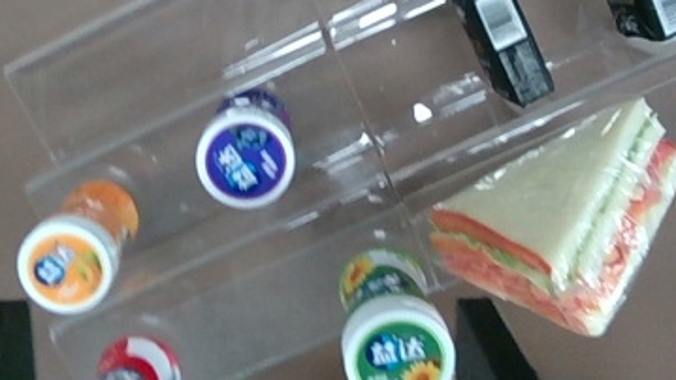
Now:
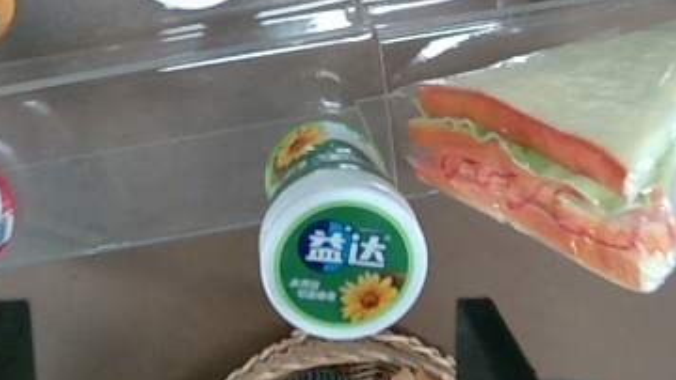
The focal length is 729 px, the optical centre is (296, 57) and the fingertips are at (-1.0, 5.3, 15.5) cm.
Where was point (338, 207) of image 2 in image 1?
[384, 325]
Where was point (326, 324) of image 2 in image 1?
out of view
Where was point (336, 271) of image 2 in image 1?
[395, 366]
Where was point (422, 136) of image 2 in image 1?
[440, 244]
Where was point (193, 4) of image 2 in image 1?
[260, 202]
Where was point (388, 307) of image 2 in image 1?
out of view
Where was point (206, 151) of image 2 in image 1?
[295, 290]
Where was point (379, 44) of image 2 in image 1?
[394, 188]
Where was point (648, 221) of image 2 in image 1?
[580, 291]
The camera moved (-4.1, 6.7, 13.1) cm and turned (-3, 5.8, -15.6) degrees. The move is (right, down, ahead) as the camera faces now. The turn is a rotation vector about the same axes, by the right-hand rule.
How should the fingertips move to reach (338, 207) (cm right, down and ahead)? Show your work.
Match in image 1: (384, 325)
Lens distortion: small
With the camera's turn undone = (384, 325) rotated by (3, -5.8, 15.6) degrees = (241, 286)
Shift in x = 241 - 338 = -97 px
Pixels from centre = 241 - 296 = -55 px
Depth = (focal length * move right - pixels from centre * move ahead) / shift = (729 * (-4.1) - (-55) * 13.1) / (-97) = (-2988.9 - (-720.5)) / (-97) = -2268.4 / (-97) = 23.4 cm
Right of the camera = (x - centre x) * depth / focal length = (338 - 296) * 23.4 / 729 = 1.3 cm
Down from the camera = (y - centre y) * depth / focal length = (207 - 57) * 23.4 / 729 = 4.8 cm
Offset = (right, down, depth) - fingertips = (1.3, 4.8, 23.4) - (-1.0, 5.3, 15.5) = (2.3, -0.5, 7.9) cm
Between the fingers? no
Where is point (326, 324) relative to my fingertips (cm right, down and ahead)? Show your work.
Match in image 1: out of view, so can't triangulate
Estimated depth ~ 24.1 cm
Right of the camera = (x - centre x) * depth / focal length = (326 - 296) * 24.1 / 729 = 1.0 cm
Down from the camera = (y - centre y) * depth / focal length = (324 - 57) * 24.1 / 729 = 8.8 cm
Offset = (right, down, depth) - fingertips = (1.0, 8.8, 24.1) - (-1.0, 5.3, 15.5) = (2.0, 3.5, 8.6) cm
Between the fingers? no
